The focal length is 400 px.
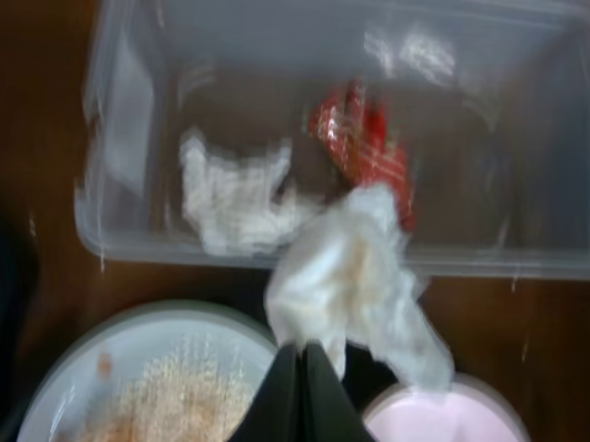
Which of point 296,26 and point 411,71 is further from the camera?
point 411,71

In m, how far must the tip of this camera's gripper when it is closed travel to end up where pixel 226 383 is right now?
0.198

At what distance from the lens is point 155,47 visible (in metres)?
0.286

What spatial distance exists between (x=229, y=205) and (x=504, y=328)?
0.231 m

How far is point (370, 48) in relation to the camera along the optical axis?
31.4cm

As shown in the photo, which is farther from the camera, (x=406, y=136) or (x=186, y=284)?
(x=406, y=136)

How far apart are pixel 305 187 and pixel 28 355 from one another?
22.8 cm

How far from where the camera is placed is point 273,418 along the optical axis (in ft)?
0.199

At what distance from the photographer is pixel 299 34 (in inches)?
11.86

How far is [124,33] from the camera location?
0.233 metres

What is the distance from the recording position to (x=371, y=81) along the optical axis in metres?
0.342

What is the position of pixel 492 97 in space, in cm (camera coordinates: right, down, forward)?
(17.5, -10.9, 34.7)

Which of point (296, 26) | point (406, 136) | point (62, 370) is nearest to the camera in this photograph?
point (62, 370)

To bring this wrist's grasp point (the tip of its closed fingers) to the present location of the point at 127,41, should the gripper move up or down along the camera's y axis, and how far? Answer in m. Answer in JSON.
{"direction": "up", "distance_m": 0.140}

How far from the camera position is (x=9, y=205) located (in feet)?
0.972

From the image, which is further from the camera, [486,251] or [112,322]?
[486,251]

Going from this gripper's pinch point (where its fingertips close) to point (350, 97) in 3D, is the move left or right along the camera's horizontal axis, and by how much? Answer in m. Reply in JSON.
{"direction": "right", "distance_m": 0.041}

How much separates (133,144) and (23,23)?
0.578 feet

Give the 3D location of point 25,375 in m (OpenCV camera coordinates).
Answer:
(-0.182, 0.104, 0.272)

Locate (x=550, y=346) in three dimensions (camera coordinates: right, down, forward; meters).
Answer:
(0.200, 0.099, 0.305)

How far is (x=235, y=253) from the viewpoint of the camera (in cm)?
27.6

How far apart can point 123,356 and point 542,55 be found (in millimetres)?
377

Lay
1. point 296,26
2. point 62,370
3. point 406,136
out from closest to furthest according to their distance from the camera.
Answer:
point 62,370, point 296,26, point 406,136

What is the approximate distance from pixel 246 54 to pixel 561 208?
26.5 centimetres

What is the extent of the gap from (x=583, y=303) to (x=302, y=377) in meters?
0.336

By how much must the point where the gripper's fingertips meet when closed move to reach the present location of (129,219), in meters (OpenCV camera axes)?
(-0.105, -0.035, 0.156)

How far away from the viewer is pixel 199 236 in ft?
0.961
